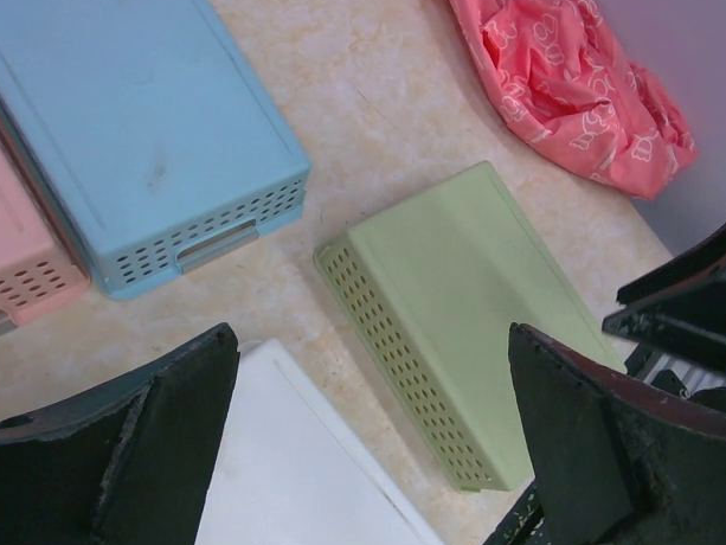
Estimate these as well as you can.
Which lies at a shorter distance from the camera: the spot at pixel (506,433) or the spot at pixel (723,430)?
spot at pixel (723,430)
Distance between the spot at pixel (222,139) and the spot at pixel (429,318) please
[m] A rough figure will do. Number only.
0.24
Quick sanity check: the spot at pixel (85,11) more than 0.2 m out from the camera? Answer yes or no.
yes
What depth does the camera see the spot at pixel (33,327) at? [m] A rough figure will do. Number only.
0.38
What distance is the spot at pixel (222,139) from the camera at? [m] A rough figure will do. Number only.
0.39
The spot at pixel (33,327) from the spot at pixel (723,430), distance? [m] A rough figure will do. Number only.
0.45
